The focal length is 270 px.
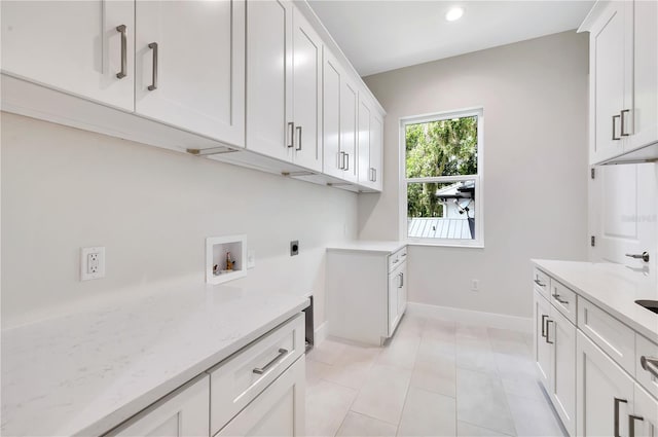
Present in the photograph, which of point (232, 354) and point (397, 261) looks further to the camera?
point (397, 261)

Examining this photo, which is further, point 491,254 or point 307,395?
point 491,254

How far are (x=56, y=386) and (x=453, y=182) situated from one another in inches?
134

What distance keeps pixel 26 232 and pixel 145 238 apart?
0.35m

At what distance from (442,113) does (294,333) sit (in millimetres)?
3064

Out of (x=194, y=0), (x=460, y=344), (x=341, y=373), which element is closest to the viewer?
(x=194, y=0)

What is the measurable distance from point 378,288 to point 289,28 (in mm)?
2045

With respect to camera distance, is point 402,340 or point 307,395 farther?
point 402,340

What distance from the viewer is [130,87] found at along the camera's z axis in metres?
0.79

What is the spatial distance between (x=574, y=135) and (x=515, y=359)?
7.16 feet

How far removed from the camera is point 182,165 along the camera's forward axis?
1.31 meters

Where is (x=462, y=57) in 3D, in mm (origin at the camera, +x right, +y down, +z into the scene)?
(1483, -1798, 3047)

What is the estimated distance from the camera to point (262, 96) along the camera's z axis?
1.32m

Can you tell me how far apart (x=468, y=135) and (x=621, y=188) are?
142cm

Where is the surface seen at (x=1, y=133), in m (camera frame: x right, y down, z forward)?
(-0.94, -0.25, 0.79)

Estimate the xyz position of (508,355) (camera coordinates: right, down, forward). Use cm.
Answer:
(152, 116, 232)

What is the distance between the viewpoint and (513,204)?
287cm

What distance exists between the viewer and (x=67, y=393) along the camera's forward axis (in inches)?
20.8

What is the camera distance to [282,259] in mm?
2012

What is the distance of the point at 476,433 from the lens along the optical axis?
4.93ft

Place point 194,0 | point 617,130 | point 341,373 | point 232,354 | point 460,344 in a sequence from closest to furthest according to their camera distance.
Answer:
point 232,354 < point 194,0 < point 617,130 < point 341,373 < point 460,344

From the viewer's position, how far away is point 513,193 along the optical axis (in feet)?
9.41

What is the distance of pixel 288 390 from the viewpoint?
100cm
